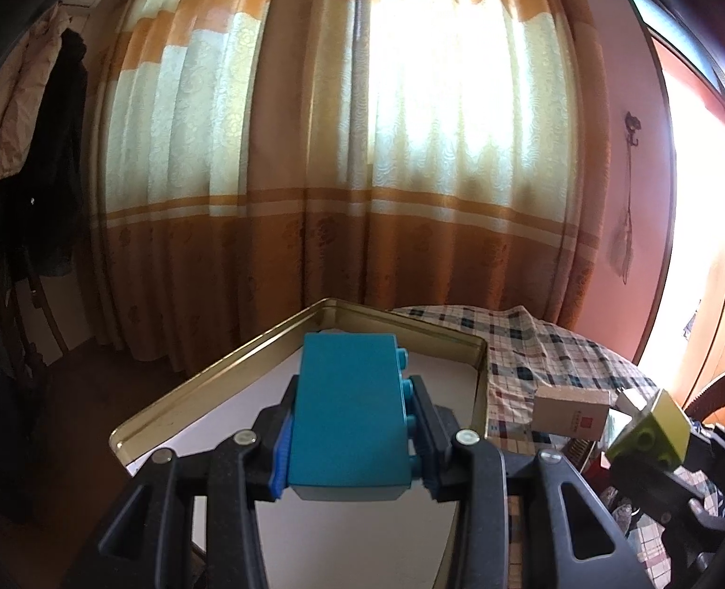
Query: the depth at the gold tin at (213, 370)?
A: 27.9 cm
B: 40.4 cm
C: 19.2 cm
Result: C
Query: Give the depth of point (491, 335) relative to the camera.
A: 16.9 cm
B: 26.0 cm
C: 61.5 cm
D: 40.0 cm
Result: D
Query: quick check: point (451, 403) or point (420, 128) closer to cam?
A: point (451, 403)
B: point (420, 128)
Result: A
